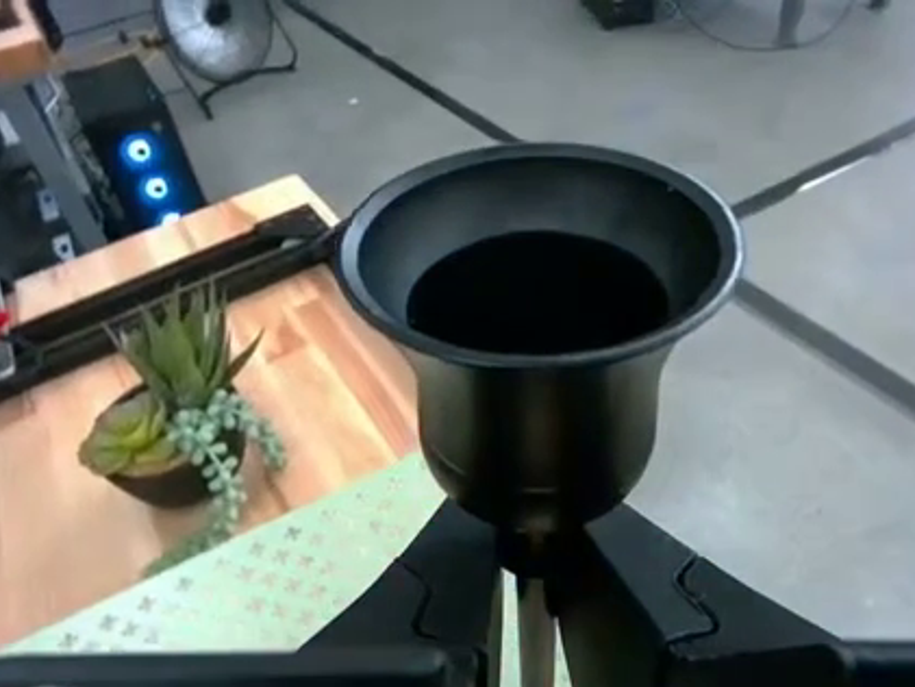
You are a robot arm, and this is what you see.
Tell me the width of the cup at (537, 227) in the real world.
Answer: around 39 millimetres
From where this photo was taken, how far away is the black slim-stemmed candle stick holder at (537, 270)?
Answer: around 96 millimetres
